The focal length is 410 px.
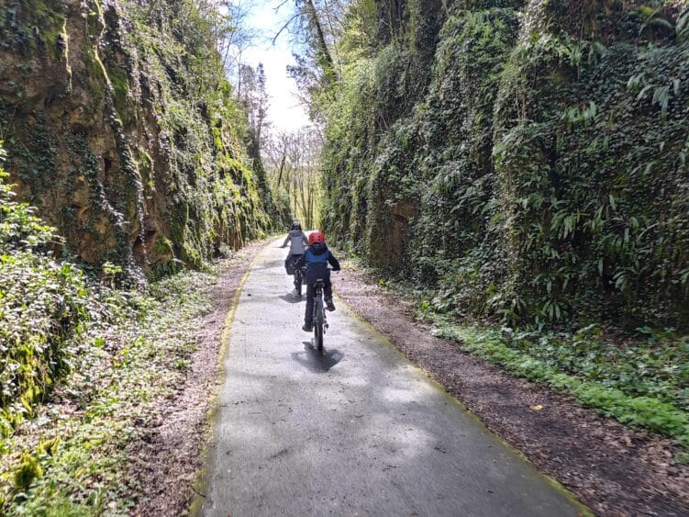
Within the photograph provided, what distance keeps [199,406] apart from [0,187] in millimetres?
4154

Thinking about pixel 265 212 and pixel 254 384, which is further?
pixel 265 212

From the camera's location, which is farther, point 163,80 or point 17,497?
point 163,80

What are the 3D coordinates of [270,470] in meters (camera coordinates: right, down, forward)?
(-0.66, 1.86, 3.59)

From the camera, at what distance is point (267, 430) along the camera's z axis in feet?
14.1

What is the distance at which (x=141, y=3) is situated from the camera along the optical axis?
582 inches

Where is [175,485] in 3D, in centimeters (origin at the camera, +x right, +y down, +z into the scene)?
(-143, 192, 341)

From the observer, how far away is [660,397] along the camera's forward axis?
4800 mm

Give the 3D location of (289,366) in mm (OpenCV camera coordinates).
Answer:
(-844, 1636, 6193)

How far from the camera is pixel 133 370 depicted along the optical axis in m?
5.57

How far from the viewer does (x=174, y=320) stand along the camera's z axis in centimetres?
835

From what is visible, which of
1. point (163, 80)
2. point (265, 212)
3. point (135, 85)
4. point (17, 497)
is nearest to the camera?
point (17, 497)

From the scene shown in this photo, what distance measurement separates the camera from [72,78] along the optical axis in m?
8.08

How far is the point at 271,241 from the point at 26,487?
31.3 metres

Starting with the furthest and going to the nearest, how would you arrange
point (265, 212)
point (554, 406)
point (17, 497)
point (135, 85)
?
point (265, 212) > point (135, 85) > point (554, 406) > point (17, 497)

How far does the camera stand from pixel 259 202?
3835 centimetres

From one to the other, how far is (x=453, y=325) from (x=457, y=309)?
797 mm

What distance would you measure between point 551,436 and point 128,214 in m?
9.21

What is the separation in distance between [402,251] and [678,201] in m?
8.17

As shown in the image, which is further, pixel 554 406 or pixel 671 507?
pixel 554 406

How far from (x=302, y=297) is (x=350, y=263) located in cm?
821

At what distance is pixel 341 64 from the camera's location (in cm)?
2460

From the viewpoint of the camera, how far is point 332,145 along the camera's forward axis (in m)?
27.2
